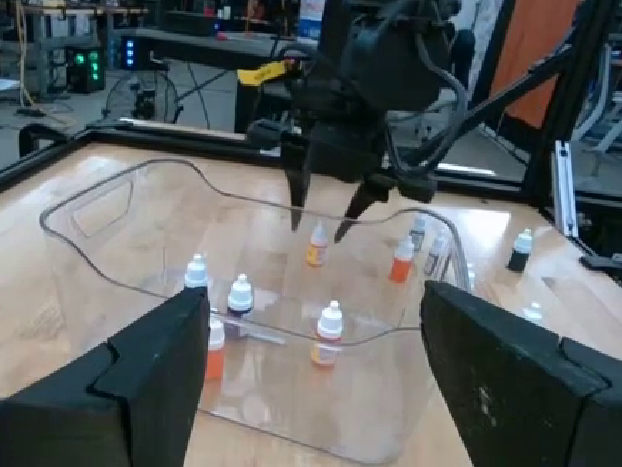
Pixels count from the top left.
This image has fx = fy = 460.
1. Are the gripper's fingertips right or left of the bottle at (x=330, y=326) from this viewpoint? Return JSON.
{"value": "left"}
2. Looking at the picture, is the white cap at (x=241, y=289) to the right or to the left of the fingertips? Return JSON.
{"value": "left"}
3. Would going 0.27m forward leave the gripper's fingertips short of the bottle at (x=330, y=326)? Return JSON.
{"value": false}
